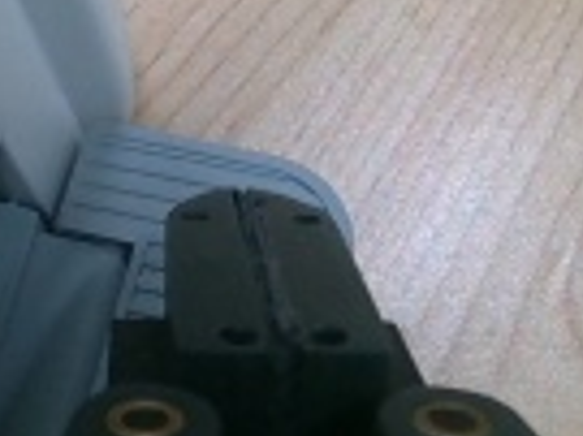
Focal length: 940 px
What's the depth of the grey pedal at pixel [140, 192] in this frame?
11.2 cm.
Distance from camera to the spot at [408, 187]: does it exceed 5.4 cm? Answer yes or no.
Yes.
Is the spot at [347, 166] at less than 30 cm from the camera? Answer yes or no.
Yes.
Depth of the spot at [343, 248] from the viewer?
9.4 cm.
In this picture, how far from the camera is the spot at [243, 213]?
9.9 cm.
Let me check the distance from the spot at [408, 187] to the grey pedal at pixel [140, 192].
4.0 cm.
